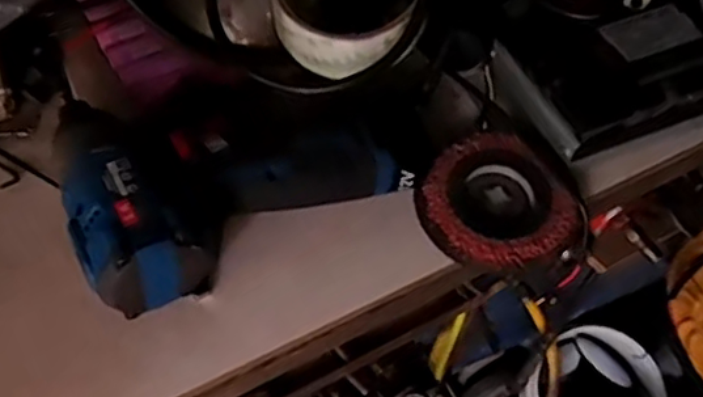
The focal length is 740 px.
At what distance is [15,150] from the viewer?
419mm

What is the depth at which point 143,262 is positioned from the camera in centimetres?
32.6

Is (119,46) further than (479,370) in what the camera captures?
No

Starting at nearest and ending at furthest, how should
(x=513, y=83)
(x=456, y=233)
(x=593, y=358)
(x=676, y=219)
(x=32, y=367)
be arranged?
1. (x=32, y=367)
2. (x=456, y=233)
3. (x=513, y=83)
4. (x=676, y=219)
5. (x=593, y=358)

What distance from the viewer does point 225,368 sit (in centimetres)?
36.9

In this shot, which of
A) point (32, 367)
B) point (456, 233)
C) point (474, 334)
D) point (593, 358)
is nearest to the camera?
point (32, 367)

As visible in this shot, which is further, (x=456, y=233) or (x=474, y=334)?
(x=474, y=334)

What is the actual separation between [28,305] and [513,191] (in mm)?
269

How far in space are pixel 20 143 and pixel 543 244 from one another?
302mm

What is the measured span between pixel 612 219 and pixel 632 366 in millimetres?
716

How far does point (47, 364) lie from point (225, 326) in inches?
3.46

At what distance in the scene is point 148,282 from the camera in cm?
33.6

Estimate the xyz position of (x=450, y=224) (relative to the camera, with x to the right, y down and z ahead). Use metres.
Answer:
(0.054, 0.014, 0.408)

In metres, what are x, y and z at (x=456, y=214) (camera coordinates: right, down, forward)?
(0.057, 0.008, 0.411)

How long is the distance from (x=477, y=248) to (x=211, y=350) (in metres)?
0.15

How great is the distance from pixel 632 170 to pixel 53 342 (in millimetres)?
336

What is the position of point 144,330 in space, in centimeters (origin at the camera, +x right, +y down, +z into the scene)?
(-10.3, 6.6, 36.7)

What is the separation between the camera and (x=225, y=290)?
0.39 m

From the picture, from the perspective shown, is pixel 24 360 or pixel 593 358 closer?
pixel 24 360

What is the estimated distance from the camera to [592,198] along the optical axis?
0.45 meters

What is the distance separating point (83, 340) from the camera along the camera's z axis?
0.36 m

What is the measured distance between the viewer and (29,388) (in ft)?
1.14

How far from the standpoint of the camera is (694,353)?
38.46 inches
